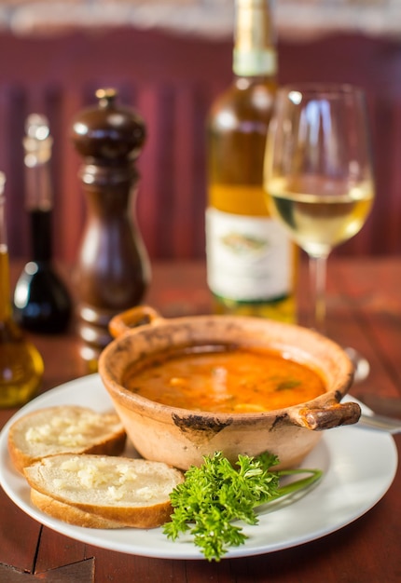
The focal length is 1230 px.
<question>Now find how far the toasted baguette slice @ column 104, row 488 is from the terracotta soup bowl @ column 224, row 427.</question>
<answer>roughly 3.0 inches</answer>
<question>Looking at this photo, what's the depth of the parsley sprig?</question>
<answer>roughly 26.7 inches</answer>
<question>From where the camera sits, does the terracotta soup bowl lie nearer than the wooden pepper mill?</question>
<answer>yes</answer>
